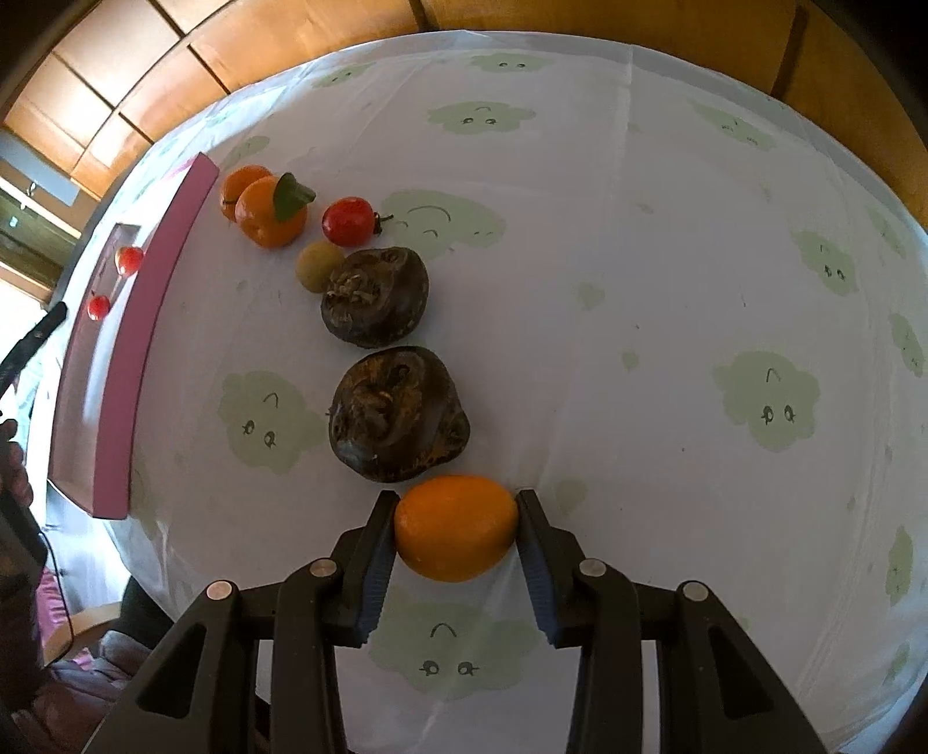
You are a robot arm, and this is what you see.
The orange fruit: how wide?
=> 1.4 inches
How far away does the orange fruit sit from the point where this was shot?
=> 3.7 inches
